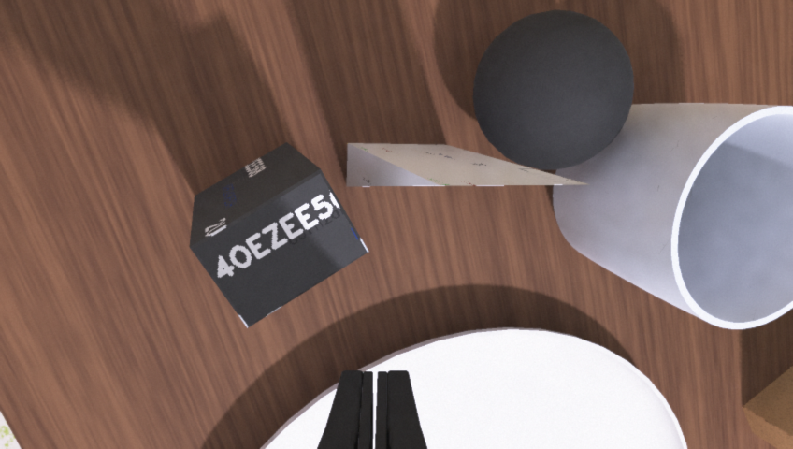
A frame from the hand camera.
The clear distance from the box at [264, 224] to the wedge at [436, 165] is 1 cm.
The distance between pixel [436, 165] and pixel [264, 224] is 5 cm.
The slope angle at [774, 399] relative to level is 90 degrees.
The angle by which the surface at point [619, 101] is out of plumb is 68 degrees.
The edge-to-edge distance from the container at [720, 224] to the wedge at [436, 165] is 5 cm.
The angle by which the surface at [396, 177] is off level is 90 degrees.
